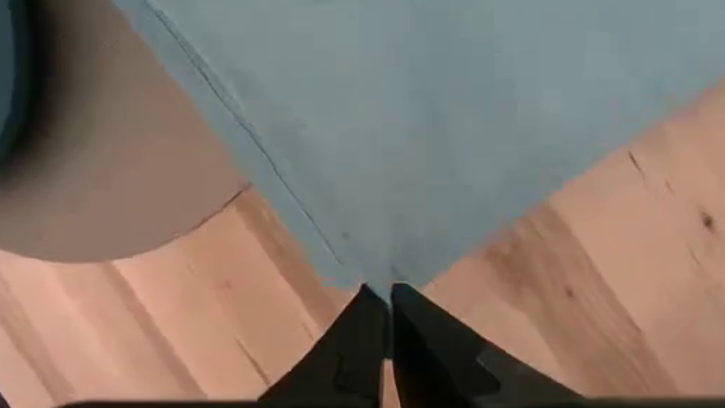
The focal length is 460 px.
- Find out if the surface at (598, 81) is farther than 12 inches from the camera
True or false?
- false
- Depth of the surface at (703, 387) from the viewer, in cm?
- 21.5 centimeters
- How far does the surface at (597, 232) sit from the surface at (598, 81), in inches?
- 2.7 inches
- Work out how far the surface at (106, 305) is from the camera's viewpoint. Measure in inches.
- 10.7 inches
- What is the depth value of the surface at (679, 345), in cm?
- 21.5 centimeters
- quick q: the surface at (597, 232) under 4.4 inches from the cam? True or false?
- false
